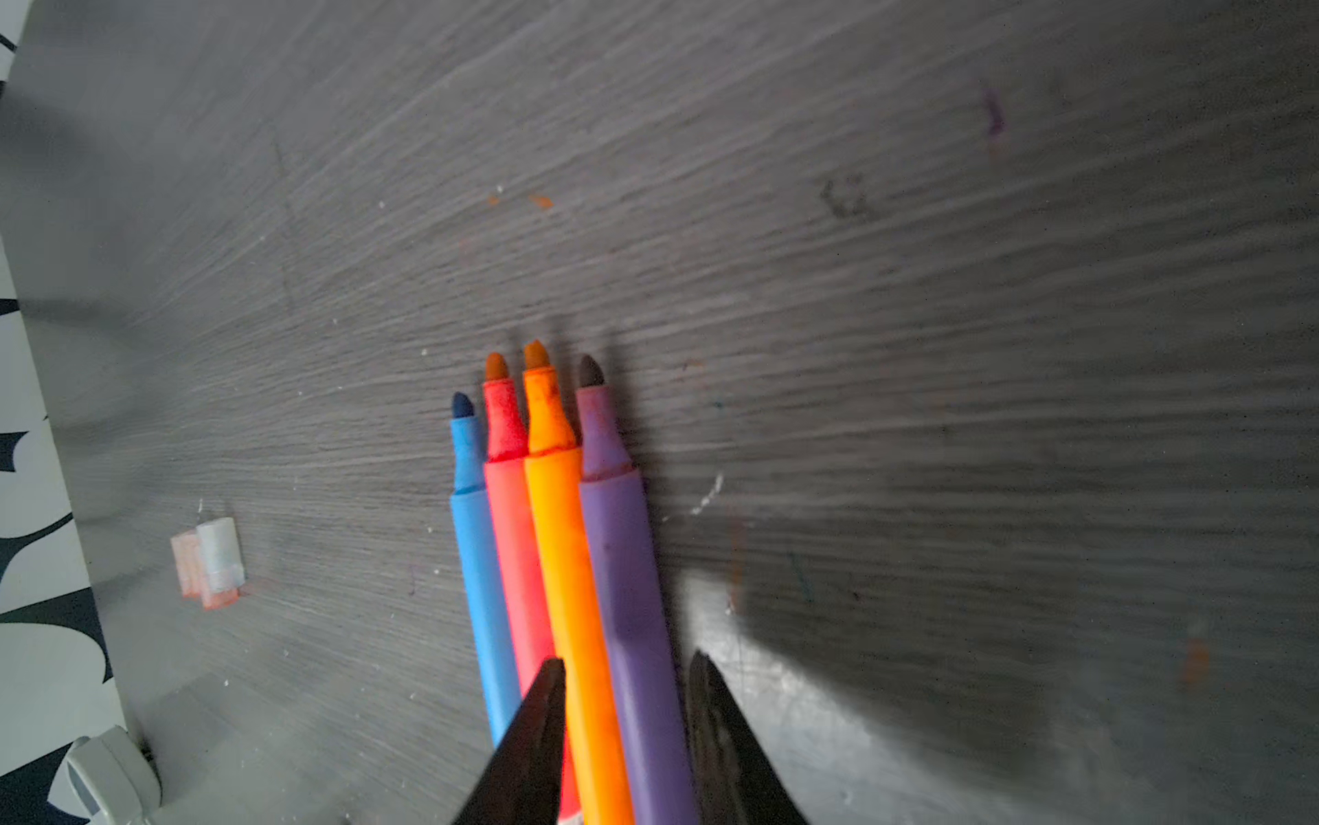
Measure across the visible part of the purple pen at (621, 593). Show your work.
True span ≈ 1.4 cm
Opposite edges: (598, 597), (659, 587)
Apparent span = √((659 - 598)² + (597 - 587)²) = 62 px
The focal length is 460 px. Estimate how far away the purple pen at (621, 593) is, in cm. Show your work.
Distance from the camera = focal length · true span / apparent span = 460 · 1.4 / 62 = 10.4 cm
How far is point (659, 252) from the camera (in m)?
0.102
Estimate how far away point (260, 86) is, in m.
0.177
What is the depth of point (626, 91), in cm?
10.0
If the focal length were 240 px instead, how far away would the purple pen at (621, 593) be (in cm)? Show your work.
Distance from the camera = focal length · true span / apparent span = 240 · 1.4 / 62 = 5.4 cm
